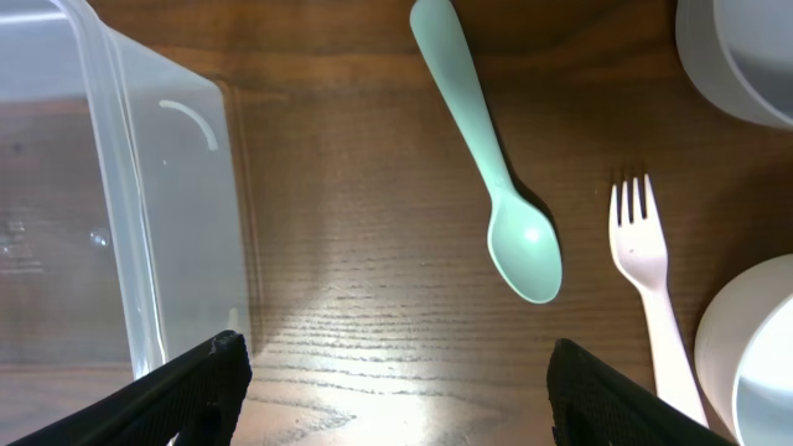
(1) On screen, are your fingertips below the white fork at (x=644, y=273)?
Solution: yes
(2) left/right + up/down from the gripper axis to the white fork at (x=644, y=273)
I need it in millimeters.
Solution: 127 mm right; 36 mm down
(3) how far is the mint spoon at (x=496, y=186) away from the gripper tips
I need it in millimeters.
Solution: approx. 126 mm
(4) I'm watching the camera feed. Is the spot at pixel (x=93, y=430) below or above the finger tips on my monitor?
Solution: below
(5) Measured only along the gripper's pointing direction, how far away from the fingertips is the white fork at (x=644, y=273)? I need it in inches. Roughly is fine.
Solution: approx. 4 in
